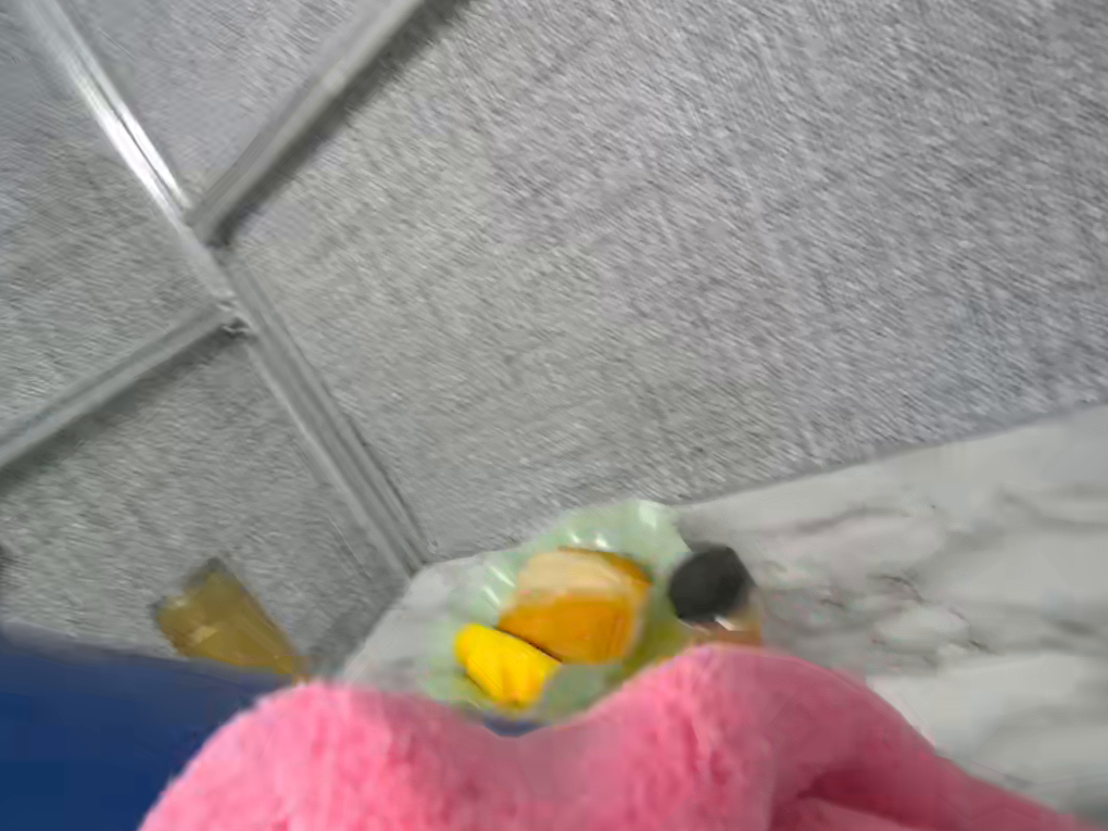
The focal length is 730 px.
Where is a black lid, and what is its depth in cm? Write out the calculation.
Location: (709, 581)
Edges: (672, 602), (745, 566)
Size in the image = sqrt((745 - 672)^2 + (602 - 566)^2) = 81 px
Physical size: about 4.0 cm
Distance = focal length * physical size / size in the image = 730 * 4.0 / 81 = 36.0 cm
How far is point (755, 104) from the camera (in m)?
0.506
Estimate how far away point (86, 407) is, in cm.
72.0
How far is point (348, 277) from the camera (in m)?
0.817
